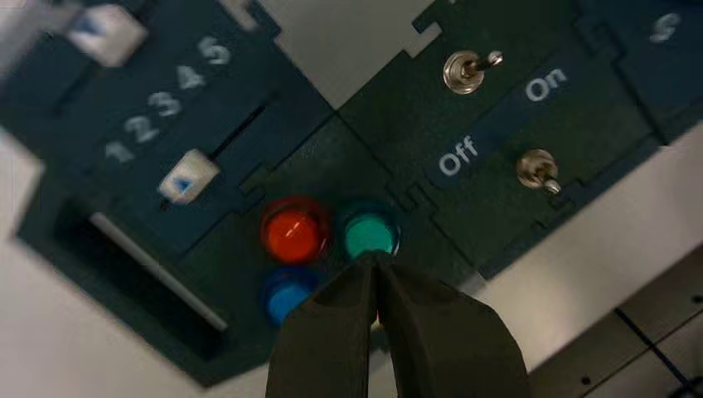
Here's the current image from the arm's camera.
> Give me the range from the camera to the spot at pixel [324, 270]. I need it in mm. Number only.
171
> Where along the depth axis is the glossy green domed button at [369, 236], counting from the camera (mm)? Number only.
158
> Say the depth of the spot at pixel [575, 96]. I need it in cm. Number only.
15.3
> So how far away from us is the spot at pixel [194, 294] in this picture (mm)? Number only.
172
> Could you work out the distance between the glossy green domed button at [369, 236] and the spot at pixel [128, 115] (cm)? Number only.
11.3
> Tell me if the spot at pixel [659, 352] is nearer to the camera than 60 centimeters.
Yep.
